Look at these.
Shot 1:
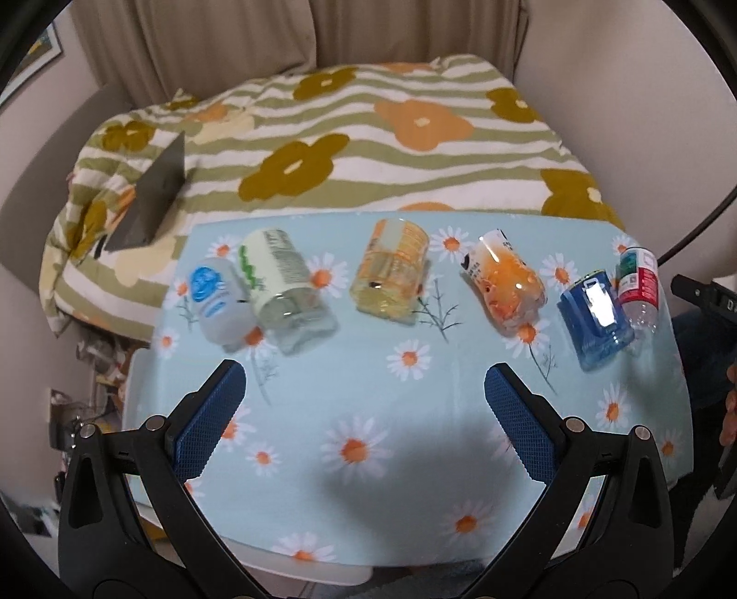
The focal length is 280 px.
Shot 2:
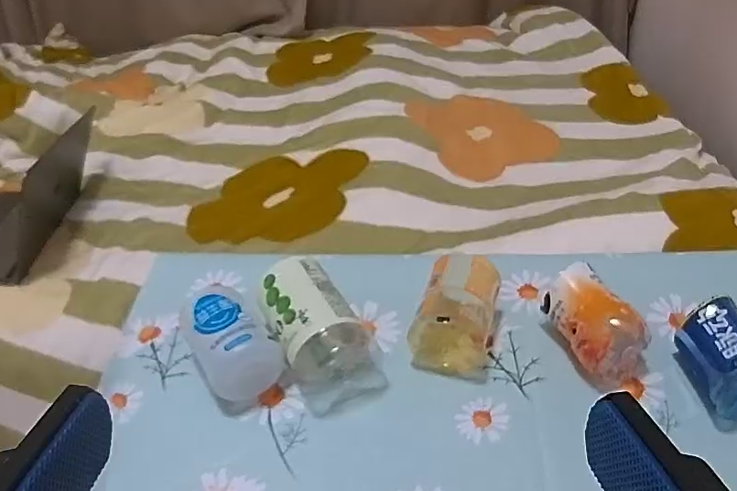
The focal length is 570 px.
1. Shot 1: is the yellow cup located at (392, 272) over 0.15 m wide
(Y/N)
N
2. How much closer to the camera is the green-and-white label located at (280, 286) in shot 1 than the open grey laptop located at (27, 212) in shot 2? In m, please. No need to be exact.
0.51 m
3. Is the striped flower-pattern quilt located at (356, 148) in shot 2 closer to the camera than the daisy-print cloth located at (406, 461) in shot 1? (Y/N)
N
